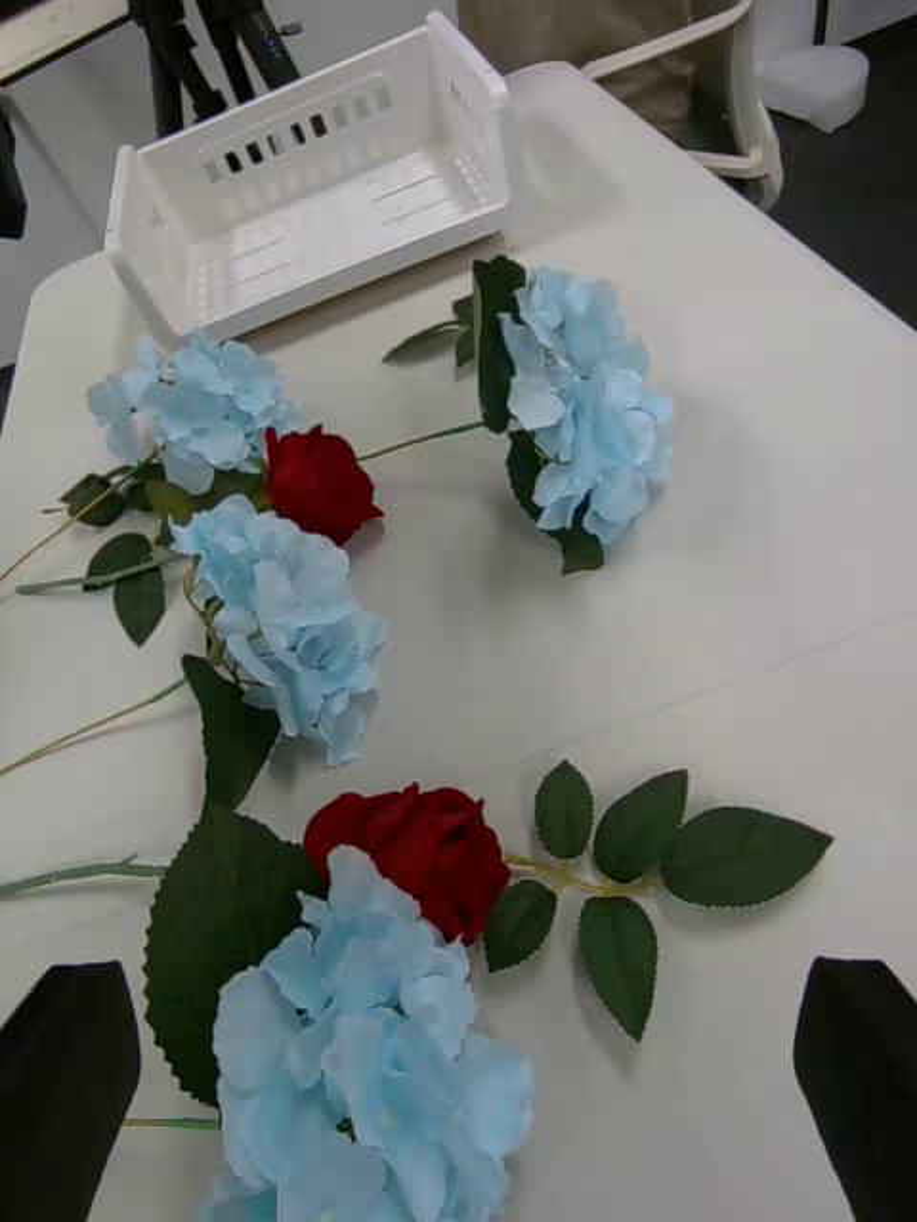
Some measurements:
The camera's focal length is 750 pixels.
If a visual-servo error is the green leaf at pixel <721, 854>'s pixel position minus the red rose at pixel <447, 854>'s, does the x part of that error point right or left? right
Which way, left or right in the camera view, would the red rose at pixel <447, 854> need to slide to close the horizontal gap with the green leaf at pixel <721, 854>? right
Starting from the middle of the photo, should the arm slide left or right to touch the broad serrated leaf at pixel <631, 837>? right
